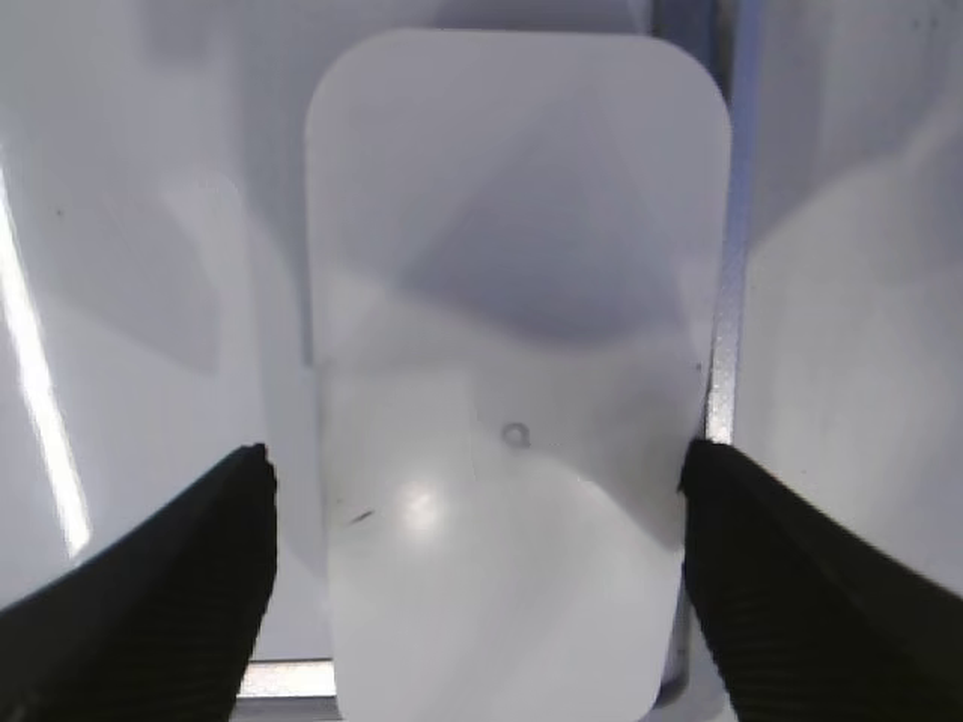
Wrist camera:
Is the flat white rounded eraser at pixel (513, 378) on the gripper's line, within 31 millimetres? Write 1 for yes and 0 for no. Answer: 1
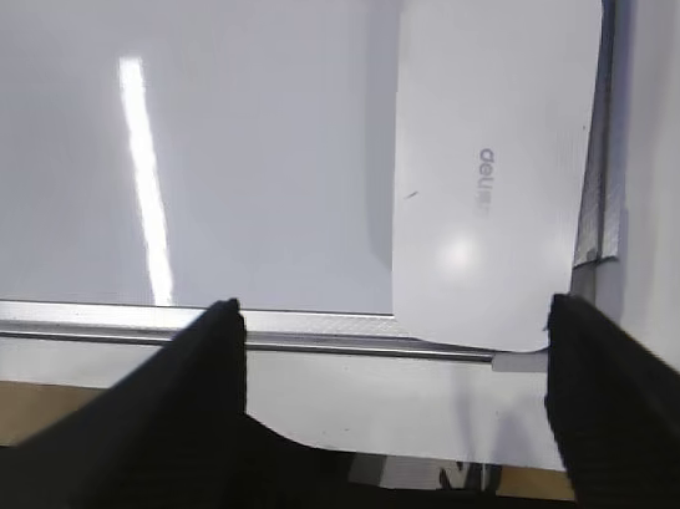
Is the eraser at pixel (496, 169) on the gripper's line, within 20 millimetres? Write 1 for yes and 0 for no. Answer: 0
